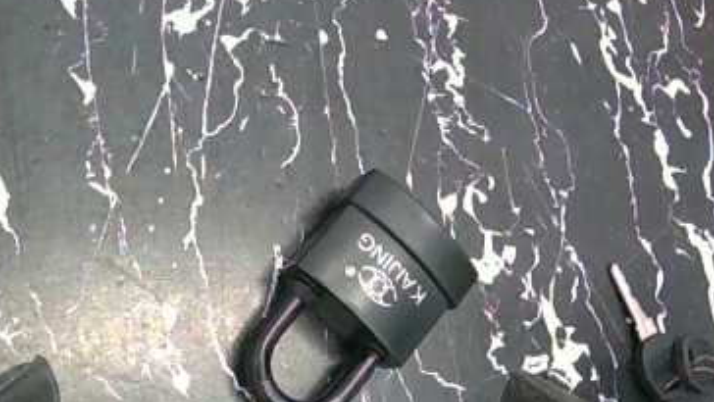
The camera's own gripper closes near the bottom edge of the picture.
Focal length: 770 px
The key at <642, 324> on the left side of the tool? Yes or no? No.
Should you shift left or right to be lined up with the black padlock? Easy: right.
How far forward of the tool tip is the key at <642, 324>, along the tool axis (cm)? Around 12.5 centimetres to go.
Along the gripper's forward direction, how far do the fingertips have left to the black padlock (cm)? Around 9.3 centimetres forward.
